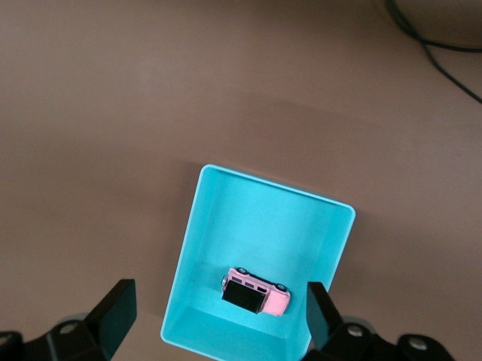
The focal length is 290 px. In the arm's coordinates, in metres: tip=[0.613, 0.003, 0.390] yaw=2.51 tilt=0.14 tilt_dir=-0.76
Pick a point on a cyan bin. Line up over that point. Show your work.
Cyan bin: at (260, 207)
Spot straight below the gripper: (264, 194)
Gap right in the image: about -0.008 m
Gap up in the image: about -0.023 m
Image right, in the arm's axes = (cos(yaw), sin(yaw)) = (cos(2.51), sin(2.51)) = (-0.807, 0.590)
Image up, in the arm's axes = (-sin(yaw), cos(yaw)) = (-0.590, -0.807)
Move = gap right * image right + gap up * image up = -0.008 * (-0.807, 0.590) + (-0.023) * (-0.590, -0.807) = (0.020, 0.014) m
New position = tip + move = (0.613, 0.003) + (0.020, 0.014) = (0.633, 0.017) m
Length of the move = sqrt(0.020^2 + 0.014^2) = 0.024 m
Lined up before the move (within 0.02 m)? 0.024 >= 0.02, so no
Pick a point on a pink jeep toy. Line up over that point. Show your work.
Pink jeep toy: at (256, 292)
Spot straight below the gripper: (264, 194)
Gap right in the image: about -0.012 m
Gap up in the image: about -0.166 m
Image right, in the arm's axes = (cos(yaw), sin(yaw)) = (cos(2.51), sin(2.51)) = (-0.807, 0.590)
Image up, in the arm's axes = (-sin(yaw), cos(yaw)) = (-0.590, -0.807)
Move = gap right * image right + gap up * image up = -0.012 * (-0.807, 0.590) + (-0.166) * (-0.590, -0.807) = (0.108, 0.127) m
New position = tip + move = (0.613, 0.003) + (0.108, 0.127) = (0.721, 0.130) m
Length of the move = sqrt(0.108^2 + 0.127^2) = 0.167 m
Lined up before the move (within 0.02 m)? 0.167 >= 0.02, so no
